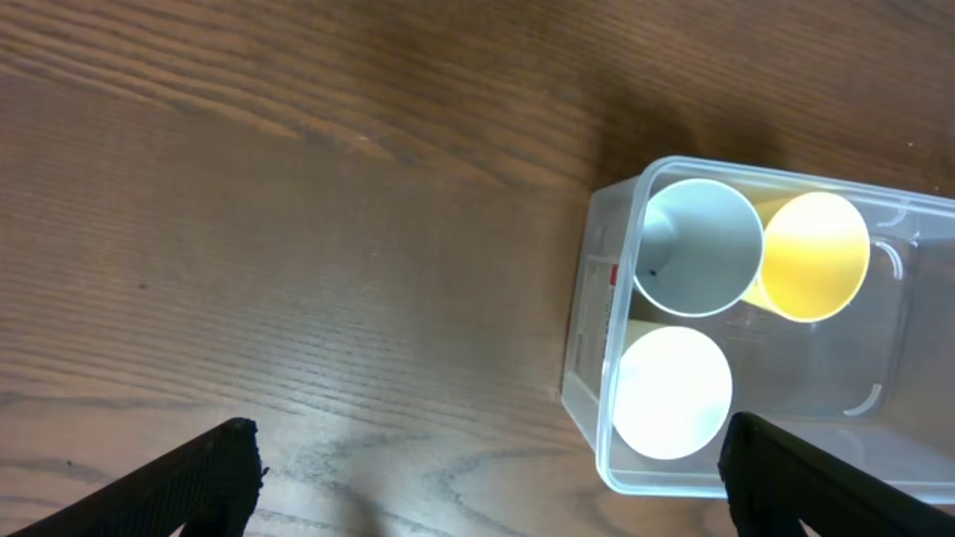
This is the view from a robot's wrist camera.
Q1. Find the left/right offset of the yellow cup relative to the tips of the gripper. Reply in plain English.
A1. It's 20.7 cm to the right.

Q2. In gripper-forward terms, how far away is the yellow cup from the tips? Reply in plain English.
A2. Roughly 19.9 cm.

